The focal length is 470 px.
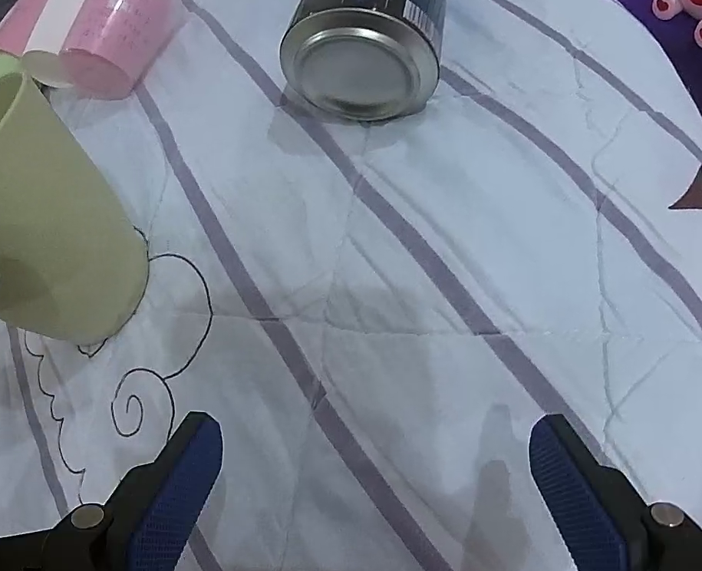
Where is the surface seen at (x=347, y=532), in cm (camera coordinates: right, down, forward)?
(-0.2, 7.9, 13.8)

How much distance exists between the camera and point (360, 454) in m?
0.147

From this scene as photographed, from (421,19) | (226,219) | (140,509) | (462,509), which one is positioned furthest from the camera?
(226,219)

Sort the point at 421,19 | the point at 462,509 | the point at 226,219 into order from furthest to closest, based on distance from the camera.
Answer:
the point at 226,219 > the point at 421,19 > the point at 462,509

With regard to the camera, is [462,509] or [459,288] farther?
[459,288]

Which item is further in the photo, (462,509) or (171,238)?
(171,238)

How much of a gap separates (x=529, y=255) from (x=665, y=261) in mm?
54

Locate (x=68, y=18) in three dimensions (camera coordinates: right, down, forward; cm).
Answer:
(-19.4, -18.2, 24.2)

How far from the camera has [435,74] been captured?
0.172 metres

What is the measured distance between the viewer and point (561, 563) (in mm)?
118

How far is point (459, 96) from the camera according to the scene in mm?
196

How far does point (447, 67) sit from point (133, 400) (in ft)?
0.661

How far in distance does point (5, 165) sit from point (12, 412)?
140mm

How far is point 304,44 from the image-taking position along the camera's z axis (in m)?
0.164

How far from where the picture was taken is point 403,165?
0.616ft

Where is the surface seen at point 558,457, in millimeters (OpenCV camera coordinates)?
(46, 38, 93)

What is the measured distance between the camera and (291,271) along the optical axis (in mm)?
180

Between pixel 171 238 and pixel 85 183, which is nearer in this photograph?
pixel 85 183

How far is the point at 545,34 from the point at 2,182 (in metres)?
0.240

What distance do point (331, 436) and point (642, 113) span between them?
0.189 m

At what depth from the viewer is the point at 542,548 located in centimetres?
12.2

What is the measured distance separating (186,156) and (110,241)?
0.241 feet

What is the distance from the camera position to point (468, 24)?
21.2 cm
